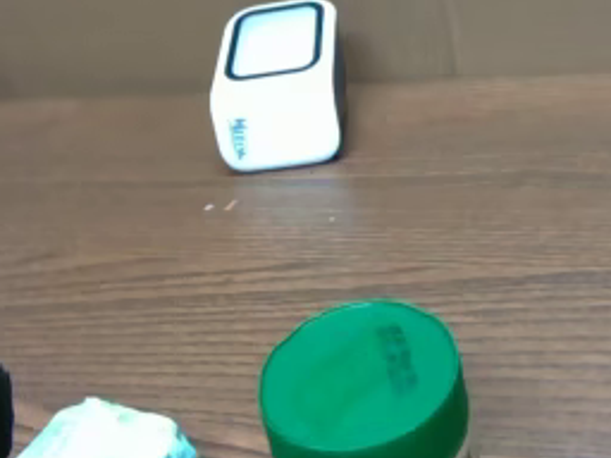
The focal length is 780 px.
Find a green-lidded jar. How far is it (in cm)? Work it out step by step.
Location: (363, 382)
Opposite edges: (270, 448), (469, 418)
Apparent size = sqrt((469 - 270)^2 + (448 - 418)^2) = 201 px
Physical size ≈ 6.1 cm
Depth = focal length * physical size / apparent size = 780 * 6.1 / 201 = 23.7 cm
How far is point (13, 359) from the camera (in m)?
0.415
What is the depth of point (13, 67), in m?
0.809
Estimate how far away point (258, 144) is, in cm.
54.8
